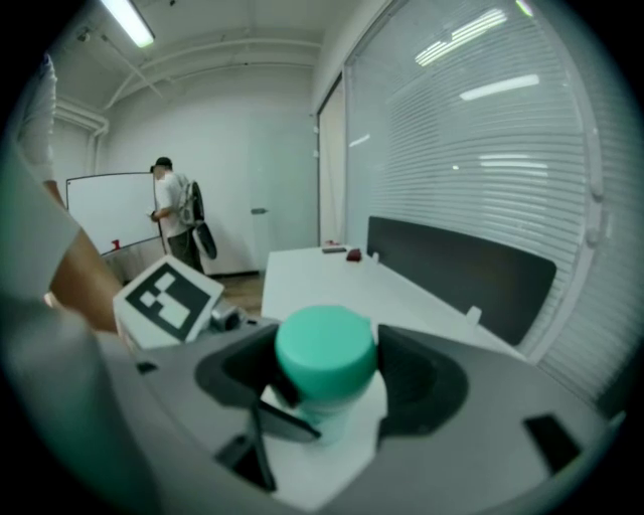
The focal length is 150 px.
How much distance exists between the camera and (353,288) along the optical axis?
0.58 metres

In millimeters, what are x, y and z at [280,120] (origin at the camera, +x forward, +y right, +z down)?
(1595, -586, -1781)

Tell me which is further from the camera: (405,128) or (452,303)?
(405,128)

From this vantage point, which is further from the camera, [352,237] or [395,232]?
[352,237]

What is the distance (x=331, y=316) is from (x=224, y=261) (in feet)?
8.20

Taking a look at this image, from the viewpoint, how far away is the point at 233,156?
5.533 ft

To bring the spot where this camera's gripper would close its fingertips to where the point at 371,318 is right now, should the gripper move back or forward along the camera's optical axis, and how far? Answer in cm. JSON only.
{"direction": "forward", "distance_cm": 30.8}

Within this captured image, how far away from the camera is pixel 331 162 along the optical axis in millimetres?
1937

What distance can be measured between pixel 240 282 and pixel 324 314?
93.23 inches

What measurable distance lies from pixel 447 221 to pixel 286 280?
673 millimetres

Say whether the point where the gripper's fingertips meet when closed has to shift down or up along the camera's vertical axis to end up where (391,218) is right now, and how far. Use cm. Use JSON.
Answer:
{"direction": "up", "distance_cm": 21.5}

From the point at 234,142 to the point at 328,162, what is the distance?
53.18 inches

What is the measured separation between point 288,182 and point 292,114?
98.8 cm

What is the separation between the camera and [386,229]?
0.71 m

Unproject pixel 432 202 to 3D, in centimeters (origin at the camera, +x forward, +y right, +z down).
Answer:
(48.5, 40.8, -19.1)

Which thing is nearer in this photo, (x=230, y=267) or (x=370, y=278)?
(x=370, y=278)

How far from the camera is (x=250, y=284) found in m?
2.02

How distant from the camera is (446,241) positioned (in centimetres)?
41.9

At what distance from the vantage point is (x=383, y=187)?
0.73 meters

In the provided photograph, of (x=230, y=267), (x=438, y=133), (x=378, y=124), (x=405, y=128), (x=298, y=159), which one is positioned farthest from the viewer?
(x=230, y=267)

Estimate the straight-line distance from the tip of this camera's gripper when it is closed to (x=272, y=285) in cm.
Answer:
54.6

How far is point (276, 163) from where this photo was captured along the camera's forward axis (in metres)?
1.76

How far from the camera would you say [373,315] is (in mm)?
426

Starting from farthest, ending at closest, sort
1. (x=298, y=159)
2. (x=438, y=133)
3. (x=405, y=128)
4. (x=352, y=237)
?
(x=298, y=159) > (x=352, y=237) > (x=405, y=128) > (x=438, y=133)

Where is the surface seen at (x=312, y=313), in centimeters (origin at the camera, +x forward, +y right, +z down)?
(9.5, -0.8, 4.0)

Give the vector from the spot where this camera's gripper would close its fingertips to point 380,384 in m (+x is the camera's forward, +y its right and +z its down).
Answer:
(0.122, 0.117, 0.202)

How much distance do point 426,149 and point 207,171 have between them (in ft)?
8.05
